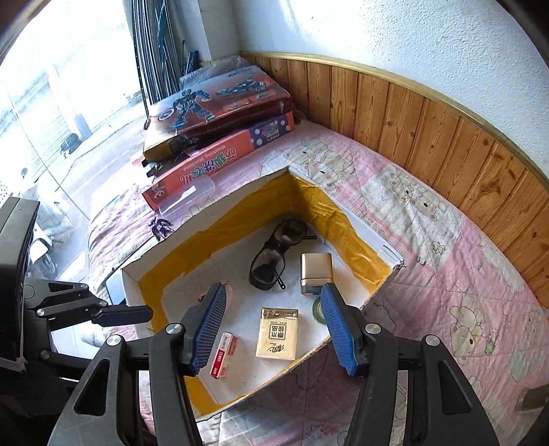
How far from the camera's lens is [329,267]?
11.65 inches

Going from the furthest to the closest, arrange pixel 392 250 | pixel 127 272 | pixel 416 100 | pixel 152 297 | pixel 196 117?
1. pixel 196 117
2. pixel 416 100
3. pixel 152 297
4. pixel 127 272
5. pixel 392 250

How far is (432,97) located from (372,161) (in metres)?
0.236

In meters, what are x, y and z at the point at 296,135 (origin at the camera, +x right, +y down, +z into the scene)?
(0.066, -0.260, 0.598)

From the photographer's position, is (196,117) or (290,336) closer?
(290,336)

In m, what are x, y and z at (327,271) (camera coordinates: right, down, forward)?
(0.075, 0.068, 0.292)

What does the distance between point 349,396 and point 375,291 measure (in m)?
0.175

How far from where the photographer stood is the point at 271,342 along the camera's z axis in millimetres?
257

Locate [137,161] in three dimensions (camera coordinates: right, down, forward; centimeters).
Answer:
(-41.8, -19.3, 54.0)

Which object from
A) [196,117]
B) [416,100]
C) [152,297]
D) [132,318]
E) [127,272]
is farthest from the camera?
[196,117]

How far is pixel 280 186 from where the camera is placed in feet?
1.142

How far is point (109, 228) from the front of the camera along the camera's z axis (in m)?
0.461

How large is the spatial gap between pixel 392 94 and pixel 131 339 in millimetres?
750

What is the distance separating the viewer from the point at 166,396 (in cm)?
4.1

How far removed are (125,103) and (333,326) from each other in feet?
15.598

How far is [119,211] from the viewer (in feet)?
1.623

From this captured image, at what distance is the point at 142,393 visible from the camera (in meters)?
0.219

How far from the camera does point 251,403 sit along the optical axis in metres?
0.223

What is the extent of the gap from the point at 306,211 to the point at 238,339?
23.4 cm

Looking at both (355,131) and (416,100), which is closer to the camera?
(416,100)

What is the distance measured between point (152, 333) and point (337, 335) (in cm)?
24.3

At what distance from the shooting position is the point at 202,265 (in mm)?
351
